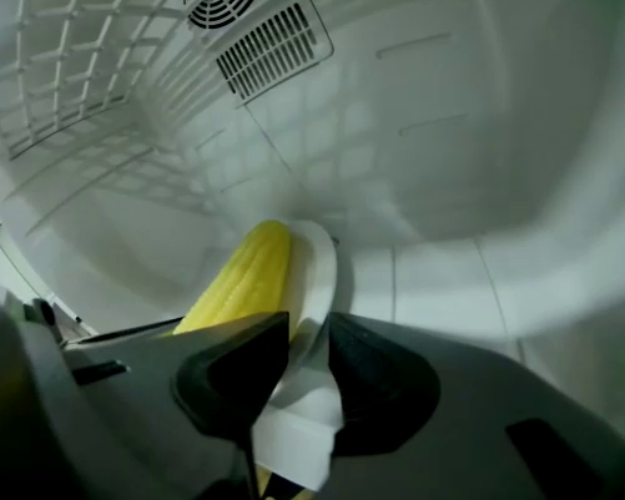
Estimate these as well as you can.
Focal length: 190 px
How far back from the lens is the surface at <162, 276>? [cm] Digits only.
19.0

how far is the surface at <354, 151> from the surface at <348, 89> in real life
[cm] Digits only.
5.0

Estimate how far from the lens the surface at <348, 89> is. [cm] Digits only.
10.8

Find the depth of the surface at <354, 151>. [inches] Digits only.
5.6

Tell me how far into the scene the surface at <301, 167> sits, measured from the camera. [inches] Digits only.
6.6

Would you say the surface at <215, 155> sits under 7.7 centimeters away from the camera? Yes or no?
no

